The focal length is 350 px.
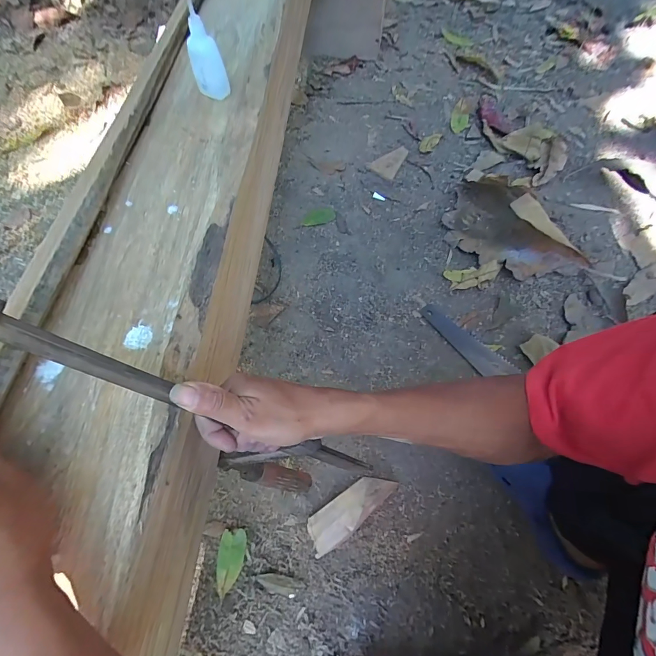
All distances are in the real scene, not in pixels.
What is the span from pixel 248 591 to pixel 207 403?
0.431 m

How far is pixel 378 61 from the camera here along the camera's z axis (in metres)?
1.213

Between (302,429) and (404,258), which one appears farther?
(404,258)

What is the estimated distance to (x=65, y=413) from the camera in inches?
10.79

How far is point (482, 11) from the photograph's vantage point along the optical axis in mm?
1247

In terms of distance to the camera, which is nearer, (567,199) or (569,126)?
(567,199)

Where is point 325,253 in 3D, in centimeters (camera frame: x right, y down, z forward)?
(-0.5, -17.2, 82.0)

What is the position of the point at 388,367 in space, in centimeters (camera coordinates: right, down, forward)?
(12.0, 7.7, 69.9)

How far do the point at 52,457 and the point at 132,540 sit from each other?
0.288 feet

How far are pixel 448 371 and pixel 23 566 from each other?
647mm

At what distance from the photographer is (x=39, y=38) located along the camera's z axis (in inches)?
49.65

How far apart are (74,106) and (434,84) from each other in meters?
1.112

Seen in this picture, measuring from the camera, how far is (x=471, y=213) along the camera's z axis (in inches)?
33.43

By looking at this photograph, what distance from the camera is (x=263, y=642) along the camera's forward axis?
0.505 metres

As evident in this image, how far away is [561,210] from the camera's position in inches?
34.29

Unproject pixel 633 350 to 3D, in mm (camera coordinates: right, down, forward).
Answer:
(226, 17, 263)

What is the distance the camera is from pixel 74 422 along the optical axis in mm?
271

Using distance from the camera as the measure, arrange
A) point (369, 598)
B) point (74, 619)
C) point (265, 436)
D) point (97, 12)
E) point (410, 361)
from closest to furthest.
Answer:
point (74, 619)
point (265, 436)
point (369, 598)
point (410, 361)
point (97, 12)

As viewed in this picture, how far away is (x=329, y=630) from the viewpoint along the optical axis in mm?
510

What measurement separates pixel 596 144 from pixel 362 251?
735mm

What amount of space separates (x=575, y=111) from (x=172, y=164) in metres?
1.170

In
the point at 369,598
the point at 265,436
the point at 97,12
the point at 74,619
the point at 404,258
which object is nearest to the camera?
the point at 74,619

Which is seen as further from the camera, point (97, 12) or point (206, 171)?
point (97, 12)
